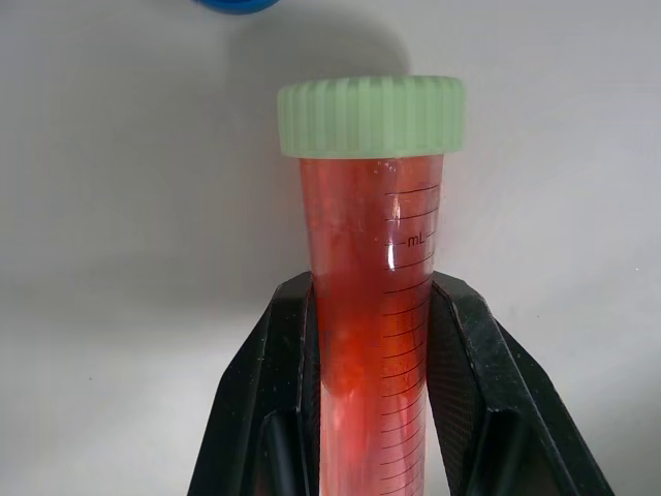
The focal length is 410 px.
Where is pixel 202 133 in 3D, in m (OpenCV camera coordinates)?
(-0.028, -0.025, 0.089)

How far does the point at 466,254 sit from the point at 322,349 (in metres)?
0.039

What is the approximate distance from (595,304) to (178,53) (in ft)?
0.383

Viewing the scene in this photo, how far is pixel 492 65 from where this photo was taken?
0.283 feet

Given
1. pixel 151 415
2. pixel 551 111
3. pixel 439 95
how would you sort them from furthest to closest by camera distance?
1. pixel 151 415
2. pixel 551 111
3. pixel 439 95

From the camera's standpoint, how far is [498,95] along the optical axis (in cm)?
8.8

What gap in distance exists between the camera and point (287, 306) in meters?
0.082

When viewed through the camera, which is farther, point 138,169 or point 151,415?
point 151,415

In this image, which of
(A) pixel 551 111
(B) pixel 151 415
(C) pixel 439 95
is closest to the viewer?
(C) pixel 439 95

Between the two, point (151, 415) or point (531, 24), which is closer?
point (531, 24)

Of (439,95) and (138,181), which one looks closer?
(439,95)

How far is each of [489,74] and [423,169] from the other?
1.18 inches

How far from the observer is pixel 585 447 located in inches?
2.28

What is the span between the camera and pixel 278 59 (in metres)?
0.085

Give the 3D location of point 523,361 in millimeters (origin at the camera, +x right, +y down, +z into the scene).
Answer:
(32, 18, 68)

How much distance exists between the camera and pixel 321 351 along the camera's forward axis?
9.3 cm

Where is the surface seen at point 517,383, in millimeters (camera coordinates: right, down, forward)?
(29, 21, 63)

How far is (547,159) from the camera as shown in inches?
3.67

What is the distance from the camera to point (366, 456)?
0.098m

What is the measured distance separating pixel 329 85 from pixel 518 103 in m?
0.047

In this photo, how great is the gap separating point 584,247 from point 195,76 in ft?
0.325

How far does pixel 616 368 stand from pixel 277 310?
0.098 meters

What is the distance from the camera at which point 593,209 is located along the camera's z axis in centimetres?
9.8
